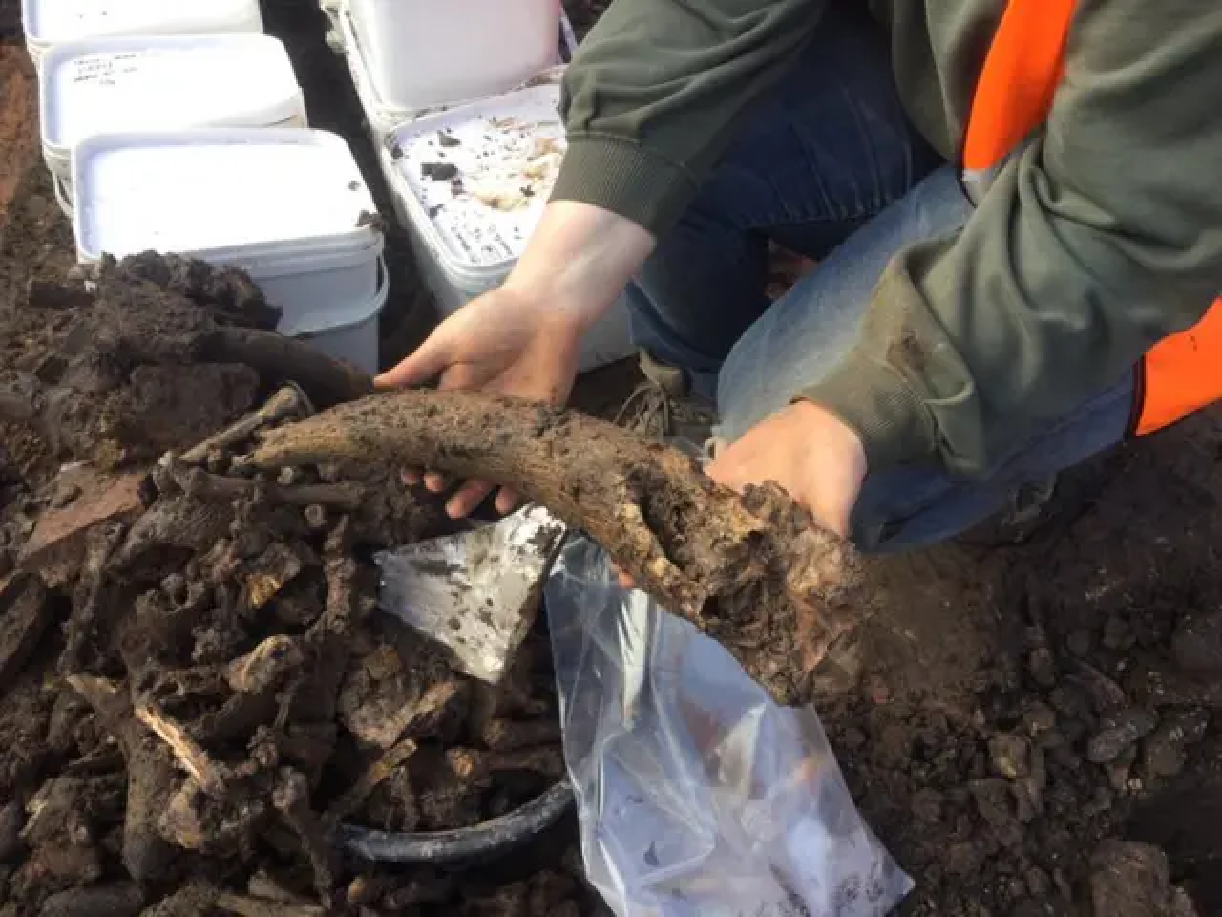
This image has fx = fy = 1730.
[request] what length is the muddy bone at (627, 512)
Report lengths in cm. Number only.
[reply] 35.6
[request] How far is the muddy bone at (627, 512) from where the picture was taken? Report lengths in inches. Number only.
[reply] 39.7
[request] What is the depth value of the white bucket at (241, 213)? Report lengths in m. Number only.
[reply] 1.450
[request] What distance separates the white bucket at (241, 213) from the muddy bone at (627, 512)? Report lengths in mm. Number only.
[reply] 594
